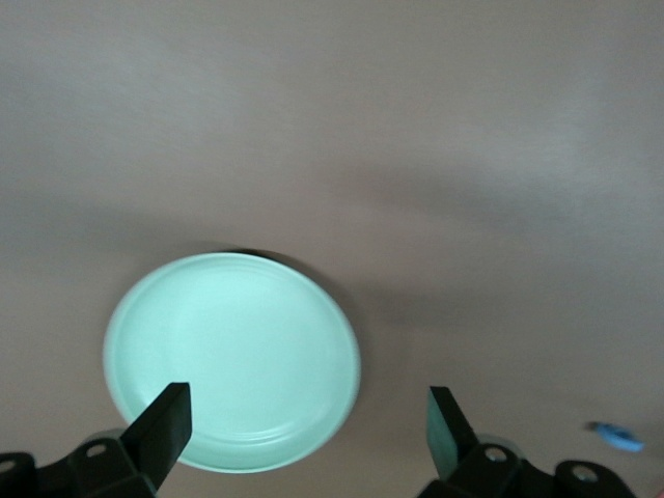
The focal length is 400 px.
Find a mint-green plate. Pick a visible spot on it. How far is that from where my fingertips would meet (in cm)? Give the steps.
Where the fingertips would meet: pixel (310, 405), depth: about 16.4 cm
Mint-green plate: pixel (236, 326), depth: about 33.7 cm
Forward = object depth - fingertip depth = 33.7 - 16.4 = 17.3 cm
Right of the fingertips: about -7.3 cm
Down from the fingertips: about -0.1 cm
Straight-line distance = sqrt(forward^2 + right^2 + down^2) = sqrt(17.3^2 + (-7.3)^2 + (-0.1)^2) = 18.8 cm
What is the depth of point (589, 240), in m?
0.335
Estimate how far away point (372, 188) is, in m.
0.316
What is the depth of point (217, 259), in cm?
30.9
